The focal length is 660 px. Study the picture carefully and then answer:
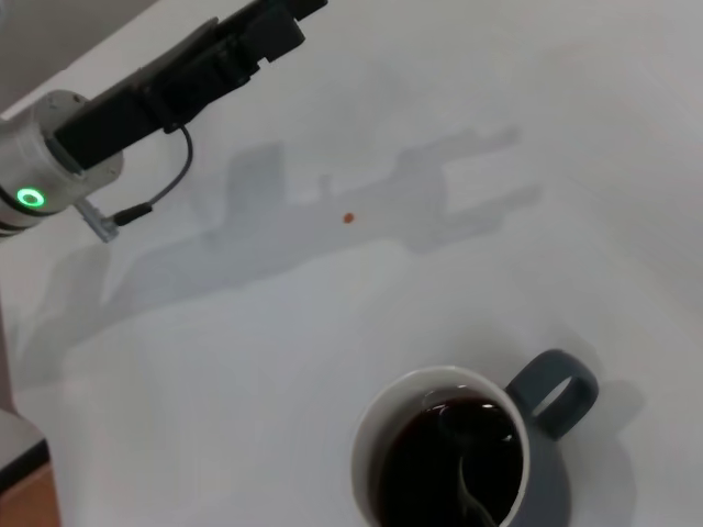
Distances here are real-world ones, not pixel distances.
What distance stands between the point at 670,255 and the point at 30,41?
156.0 centimetres

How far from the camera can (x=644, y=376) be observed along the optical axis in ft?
1.077

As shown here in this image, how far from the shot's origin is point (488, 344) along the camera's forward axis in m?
0.367

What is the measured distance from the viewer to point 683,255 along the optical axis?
0.354 metres

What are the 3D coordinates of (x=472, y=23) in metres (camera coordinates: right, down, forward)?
(0.087, -0.185, 0.512)

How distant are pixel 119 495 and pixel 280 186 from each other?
23.4cm

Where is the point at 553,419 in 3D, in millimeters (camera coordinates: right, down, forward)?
(93, 75, 322)

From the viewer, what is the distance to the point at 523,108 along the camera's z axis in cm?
44.7

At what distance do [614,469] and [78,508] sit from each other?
1.032 ft

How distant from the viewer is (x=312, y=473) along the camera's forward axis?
0.367 meters

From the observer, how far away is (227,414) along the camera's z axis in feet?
1.338

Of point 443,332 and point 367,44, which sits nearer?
point 443,332

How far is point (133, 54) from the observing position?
675 mm

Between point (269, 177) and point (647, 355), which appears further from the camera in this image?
point (269, 177)

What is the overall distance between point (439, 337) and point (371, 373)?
0.045 metres

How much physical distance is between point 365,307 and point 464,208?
90mm

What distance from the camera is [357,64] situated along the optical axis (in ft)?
1.773

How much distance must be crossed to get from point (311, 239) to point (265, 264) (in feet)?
0.120

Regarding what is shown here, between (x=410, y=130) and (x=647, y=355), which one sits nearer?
(x=647, y=355)

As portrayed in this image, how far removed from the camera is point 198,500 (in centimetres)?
38.6

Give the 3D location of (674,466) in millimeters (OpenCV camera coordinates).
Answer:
(144, 92, 306)
